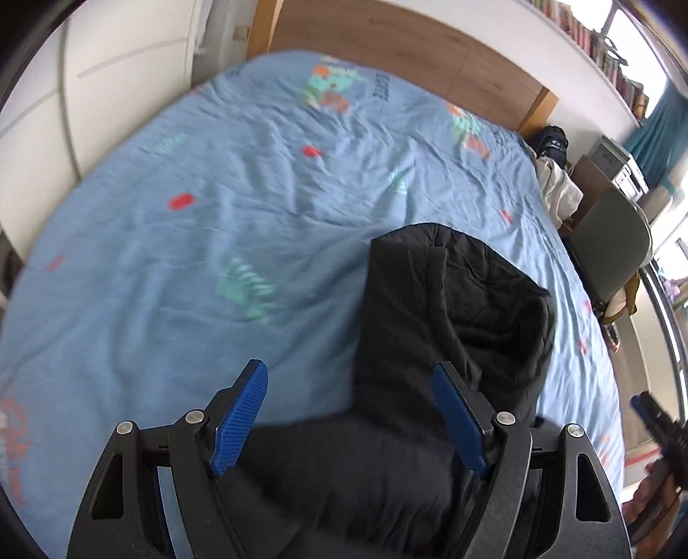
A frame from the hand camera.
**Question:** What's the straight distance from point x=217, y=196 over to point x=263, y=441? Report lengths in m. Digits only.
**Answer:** 0.357

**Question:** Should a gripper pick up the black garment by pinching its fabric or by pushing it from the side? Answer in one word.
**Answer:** Pinching

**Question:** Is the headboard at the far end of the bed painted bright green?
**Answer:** No, the headboard is brown and looks like wood.

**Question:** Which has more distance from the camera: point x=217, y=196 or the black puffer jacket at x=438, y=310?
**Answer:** point x=217, y=196

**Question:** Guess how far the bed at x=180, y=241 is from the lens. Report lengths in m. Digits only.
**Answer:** 0.303

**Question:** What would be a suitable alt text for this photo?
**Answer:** A gripper reaches over a bed with patterned blue bedding and a black garment lying on it.

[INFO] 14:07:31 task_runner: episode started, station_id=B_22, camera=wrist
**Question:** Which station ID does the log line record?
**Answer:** Station B_22

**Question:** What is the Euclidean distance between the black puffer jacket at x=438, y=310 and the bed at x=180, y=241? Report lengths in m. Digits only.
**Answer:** 0.332

